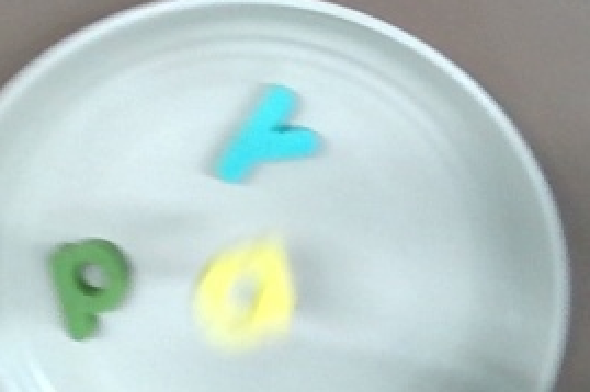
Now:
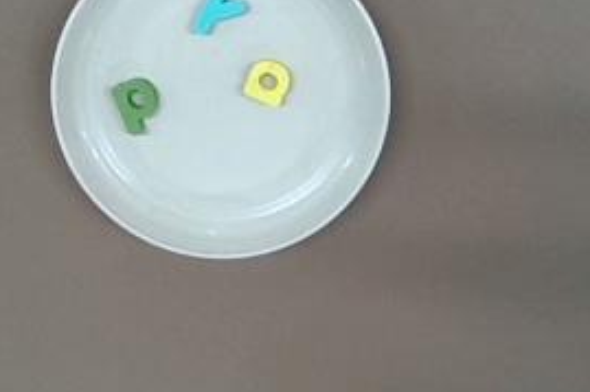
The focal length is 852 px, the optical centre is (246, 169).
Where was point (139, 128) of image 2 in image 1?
[87, 327]
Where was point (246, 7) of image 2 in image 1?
[319, 145]
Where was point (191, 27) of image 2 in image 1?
[212, 165]
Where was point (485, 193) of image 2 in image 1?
out of view
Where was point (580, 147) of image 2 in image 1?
out of view
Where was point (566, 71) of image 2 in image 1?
out of view
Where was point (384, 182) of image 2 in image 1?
out of view
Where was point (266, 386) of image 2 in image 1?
out of view
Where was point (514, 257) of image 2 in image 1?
out of view
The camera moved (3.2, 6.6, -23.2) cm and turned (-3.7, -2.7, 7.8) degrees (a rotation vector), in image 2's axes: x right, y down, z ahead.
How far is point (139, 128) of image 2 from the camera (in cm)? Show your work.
Same point in image 1: (87, 327)
Lens distortion: small
Without the rotation = (87, 327) rotated by (3.7, 2.7, -7.8) degrees = (148, 287)
Parallax in y = 287 - 128 = 159 px
Pixels from centre = 287 - 169 = 118 px
Depth = (focal length × move down - pixels from centre × move ahead) / parallax = (852 × 6.6 - 118 × (-23.2)) / 159 = (5623.2 - (-2737.6)) / 159 = 8360.8 / 159 = 52.6 cm
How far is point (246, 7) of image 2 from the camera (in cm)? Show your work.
Same point in image 1: (319, 145)
Lens distortion: small
Without the rotation = (319, 145) rotated by (3.7, 2.7, -7.8) degrees = (352, 77)
Parallax in x = 352 - 246 = 106 px
Pixels from centre = 352 - 246 = 106 px
Depth = (focal length × move right - pixels from centre × move ahead) / parallax = (852 × 3.2 - 106 × (-23.2)) / 106 = (2726.4 - (-2459.2)) / 106 = 5185.6 / 106 = 48.9 cm
